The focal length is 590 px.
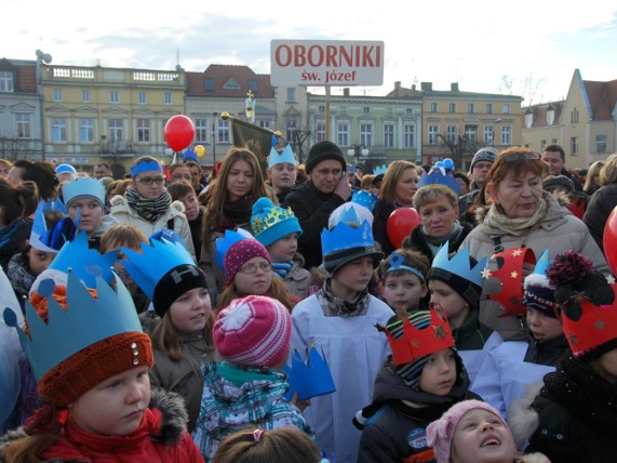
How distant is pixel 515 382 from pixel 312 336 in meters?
1.21

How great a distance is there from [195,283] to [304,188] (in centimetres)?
232

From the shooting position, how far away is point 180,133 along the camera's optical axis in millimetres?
11040

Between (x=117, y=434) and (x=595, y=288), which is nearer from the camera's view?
(x=117, y=434)

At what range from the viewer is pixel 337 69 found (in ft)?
25.0

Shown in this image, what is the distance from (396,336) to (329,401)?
933 millimetres

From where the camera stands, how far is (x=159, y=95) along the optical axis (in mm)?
53451

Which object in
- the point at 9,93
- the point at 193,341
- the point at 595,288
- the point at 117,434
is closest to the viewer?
the point at 117,434

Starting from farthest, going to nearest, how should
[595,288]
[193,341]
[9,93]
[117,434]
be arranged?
[9,93] > [193,341] > [595,288] > [117,434]

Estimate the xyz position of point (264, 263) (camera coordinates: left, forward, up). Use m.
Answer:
(0.29, 3.84, -0.21)

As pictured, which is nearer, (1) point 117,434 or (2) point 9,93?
(1) point 117,434

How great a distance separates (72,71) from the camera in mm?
51678

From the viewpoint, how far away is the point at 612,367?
8.13ft

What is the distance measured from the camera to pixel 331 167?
17.2 ft

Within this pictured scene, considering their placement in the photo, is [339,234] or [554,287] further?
[339,234]

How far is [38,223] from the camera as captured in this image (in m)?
3.94

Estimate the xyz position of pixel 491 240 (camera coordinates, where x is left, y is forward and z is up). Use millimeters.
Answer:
(-1139, 3670, -57)

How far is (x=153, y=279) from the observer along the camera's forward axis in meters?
3.19

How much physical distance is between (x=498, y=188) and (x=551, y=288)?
1105 millimetres

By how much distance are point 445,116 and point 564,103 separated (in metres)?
11.6

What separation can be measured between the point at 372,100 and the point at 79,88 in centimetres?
2740

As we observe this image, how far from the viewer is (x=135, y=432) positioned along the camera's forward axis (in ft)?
7.03

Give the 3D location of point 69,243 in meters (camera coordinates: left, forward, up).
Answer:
(1.34, 3.32, -0.07)
